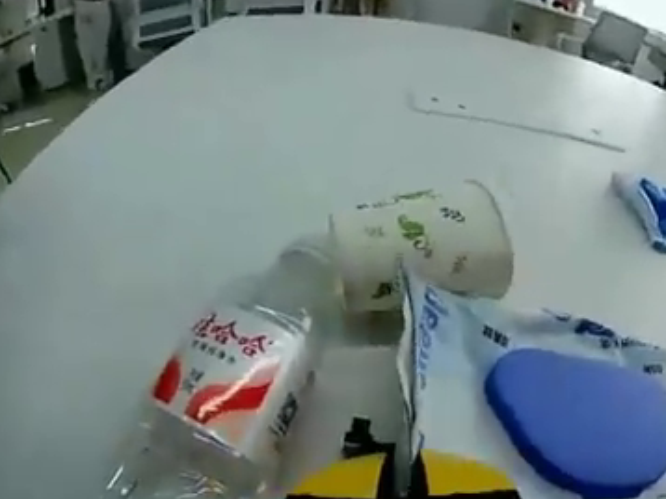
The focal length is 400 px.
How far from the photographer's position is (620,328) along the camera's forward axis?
0.653 feet

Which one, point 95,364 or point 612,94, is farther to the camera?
point 612,94

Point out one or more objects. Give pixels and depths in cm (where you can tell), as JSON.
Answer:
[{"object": "paper cup", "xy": [425, 241], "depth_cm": 17.3}, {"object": "white table", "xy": [168, 153], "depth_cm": 34.3}, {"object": "thin strip", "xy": [523, 123], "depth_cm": 41.1}, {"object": "water bottle", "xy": [214, 399]}]

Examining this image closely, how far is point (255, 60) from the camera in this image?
1.805 feet

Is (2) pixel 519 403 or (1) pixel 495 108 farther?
(1) pixel 495 108

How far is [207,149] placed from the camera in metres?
0.344

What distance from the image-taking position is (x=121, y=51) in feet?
8.602

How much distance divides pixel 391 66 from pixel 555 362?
50.6 centimetres

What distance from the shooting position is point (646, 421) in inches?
4.64

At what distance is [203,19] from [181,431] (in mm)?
3011

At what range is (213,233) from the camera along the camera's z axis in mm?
261

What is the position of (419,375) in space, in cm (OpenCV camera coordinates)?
(3.0, 4.5, 13.4)

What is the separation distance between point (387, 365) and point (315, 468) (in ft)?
0.208

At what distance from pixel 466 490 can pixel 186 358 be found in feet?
0.329

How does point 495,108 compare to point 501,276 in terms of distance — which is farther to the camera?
point 495,108

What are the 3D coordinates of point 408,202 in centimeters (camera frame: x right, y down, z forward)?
(3.6, -2.3, 18.9)

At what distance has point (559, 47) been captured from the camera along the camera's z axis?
2.387m

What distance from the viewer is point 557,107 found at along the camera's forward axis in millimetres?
474
